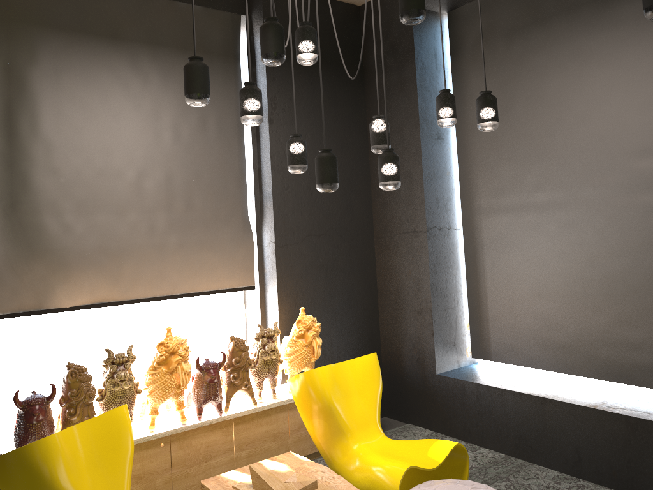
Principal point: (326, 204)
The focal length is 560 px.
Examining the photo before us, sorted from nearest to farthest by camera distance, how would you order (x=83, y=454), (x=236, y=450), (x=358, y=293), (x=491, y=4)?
(x=83, y=454)
(x=236, y=450)
(x=491, y=4)
(x=358, y=293)

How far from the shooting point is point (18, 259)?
3776 mm

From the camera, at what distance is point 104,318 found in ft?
14.2

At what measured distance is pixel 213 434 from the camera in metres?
3.85

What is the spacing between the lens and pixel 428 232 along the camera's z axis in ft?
15.9

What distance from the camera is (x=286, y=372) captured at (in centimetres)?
432

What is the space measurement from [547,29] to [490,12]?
1.95ft

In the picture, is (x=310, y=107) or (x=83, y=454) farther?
(x=310, y=107)

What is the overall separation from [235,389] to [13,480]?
163cm

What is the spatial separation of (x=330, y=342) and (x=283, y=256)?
90cm

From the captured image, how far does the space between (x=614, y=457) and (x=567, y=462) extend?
0.35 m

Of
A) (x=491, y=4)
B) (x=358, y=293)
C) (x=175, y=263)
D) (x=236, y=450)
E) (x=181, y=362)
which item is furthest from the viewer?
(x=358, y=293)

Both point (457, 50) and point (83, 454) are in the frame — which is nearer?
point (83, 454)

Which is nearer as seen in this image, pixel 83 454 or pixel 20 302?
pixel 83 454

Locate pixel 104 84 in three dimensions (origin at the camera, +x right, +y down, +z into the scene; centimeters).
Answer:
(-165, -89, 420)

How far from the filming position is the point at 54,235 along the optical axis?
3.88m

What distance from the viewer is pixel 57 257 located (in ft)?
12.7

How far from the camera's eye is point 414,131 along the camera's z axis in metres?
4.95

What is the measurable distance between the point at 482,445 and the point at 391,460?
149 cm

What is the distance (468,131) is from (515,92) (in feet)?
1.83

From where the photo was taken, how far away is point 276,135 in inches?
189

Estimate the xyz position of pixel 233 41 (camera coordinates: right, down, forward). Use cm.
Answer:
(-81, -141, 489)

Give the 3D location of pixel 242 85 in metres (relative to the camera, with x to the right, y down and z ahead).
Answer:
(-0.75, -1.05, 5.03)
